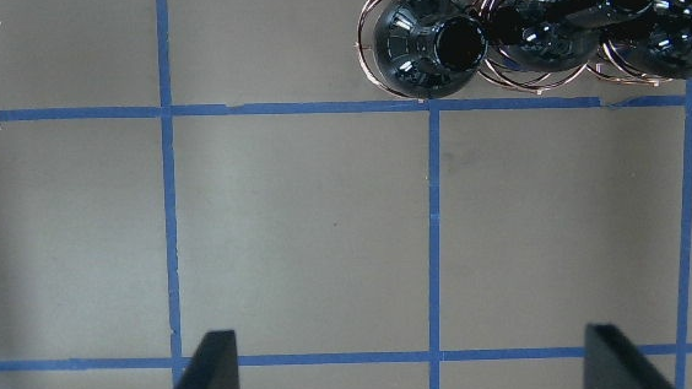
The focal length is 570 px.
Compute the distance along the gripper's forward axis from the finger tips to the bottle at x=431, y=44.
A. 2.9 cm B. 5.7 cm C. 1.4 cm D. 11.6 cm
D

Gripper needs to go left or right to reach the bottle at x=431, y=44?
A. left B. right
B

wrist cam says up or down from the gripper axis for the bottle at x=431, y=44?
A. up B. down
A

